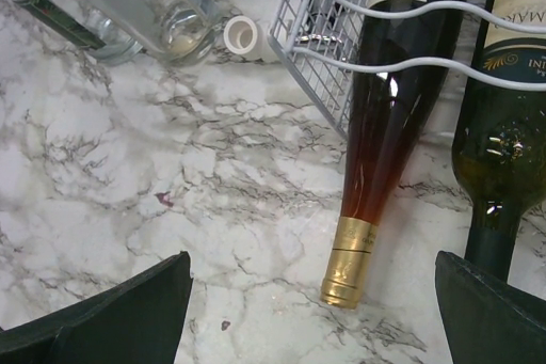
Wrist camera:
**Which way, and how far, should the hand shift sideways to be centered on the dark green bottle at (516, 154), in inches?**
4.8 in to the right, approximately.

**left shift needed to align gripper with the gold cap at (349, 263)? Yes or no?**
no

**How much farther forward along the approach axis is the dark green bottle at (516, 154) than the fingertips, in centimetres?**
That'd be 10.6 cm.

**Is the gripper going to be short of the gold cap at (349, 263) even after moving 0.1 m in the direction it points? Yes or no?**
no

